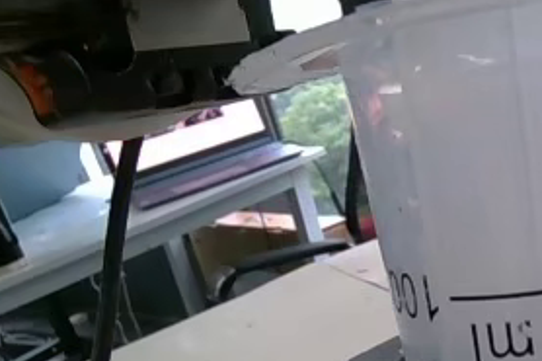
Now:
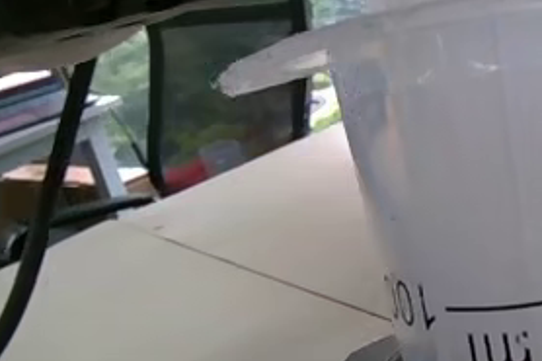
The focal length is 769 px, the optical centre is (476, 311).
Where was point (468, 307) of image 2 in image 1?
moved
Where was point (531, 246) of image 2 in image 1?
moved
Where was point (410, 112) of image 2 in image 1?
moved
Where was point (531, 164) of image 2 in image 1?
moved
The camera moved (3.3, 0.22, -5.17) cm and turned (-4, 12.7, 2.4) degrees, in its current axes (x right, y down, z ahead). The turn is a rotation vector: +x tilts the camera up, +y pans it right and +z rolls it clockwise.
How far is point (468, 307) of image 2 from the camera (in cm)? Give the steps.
In image 1: it moved, so can't triangulate
Estimated depth ~ 7.6 cm
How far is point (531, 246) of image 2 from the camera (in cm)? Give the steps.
In image 1: it moved, so can't triangulate
Estimated depth ~ 7.4 cm
